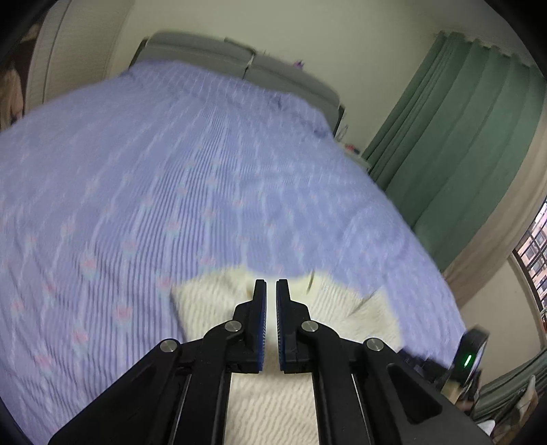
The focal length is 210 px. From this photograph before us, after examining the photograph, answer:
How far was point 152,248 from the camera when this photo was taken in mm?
238

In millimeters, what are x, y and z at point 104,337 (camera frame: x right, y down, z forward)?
(-172, 108, 145)

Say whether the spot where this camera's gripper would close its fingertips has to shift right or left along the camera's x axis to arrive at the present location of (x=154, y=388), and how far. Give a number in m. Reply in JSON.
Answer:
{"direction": "left", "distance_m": 0.033}

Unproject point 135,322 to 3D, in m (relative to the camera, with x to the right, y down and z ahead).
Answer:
(-0.143, 0.096, 0.175)

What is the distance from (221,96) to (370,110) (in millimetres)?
1743

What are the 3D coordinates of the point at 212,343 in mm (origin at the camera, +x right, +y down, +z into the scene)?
(-20, 39, 64)

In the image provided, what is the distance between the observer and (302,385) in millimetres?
200

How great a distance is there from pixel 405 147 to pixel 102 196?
7.266 feet

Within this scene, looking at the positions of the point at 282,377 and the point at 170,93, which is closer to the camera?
the point at 282,377

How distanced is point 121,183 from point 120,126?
0.850 feet

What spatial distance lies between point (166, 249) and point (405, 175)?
2018mm

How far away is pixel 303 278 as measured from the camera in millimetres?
318

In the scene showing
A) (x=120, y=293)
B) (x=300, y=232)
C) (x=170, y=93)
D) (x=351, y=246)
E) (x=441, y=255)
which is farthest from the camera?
(x=441, y=255)

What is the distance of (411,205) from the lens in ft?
5.032

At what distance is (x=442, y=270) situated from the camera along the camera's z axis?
1.187m

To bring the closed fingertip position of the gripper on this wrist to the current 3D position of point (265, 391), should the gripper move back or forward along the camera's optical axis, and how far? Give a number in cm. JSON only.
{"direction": "forward", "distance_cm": 5.1}

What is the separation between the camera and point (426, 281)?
53.8 centimetres

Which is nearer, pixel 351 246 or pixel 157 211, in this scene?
pixel 157 211

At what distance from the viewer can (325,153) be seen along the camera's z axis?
3.017 feet

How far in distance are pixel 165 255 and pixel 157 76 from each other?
1219 mm

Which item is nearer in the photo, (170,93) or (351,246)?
(351,246)

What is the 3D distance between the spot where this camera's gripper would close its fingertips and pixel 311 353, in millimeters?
67

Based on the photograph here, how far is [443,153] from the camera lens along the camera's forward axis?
122.1 cm

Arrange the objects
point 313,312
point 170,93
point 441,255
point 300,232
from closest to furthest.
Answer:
point 313,312, point 300,232, point 170,93, point 441,255

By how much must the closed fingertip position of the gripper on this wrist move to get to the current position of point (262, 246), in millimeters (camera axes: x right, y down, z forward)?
(-13, -12, 199)

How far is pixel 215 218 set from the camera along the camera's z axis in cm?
32.4
